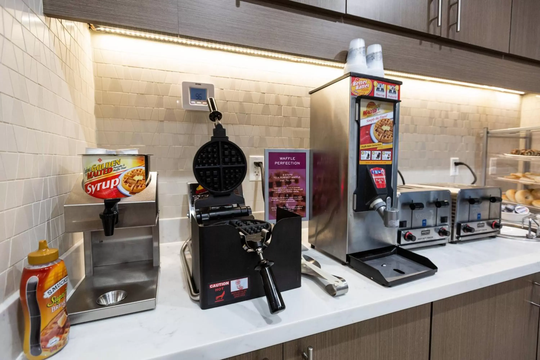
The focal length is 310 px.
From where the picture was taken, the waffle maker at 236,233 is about 707 mm away.
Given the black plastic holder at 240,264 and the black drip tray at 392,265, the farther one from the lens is the black drip tray.
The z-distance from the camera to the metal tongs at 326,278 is 781 mm.
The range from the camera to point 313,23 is 942 mm.
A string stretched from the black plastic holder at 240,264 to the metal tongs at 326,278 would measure 227 mm.
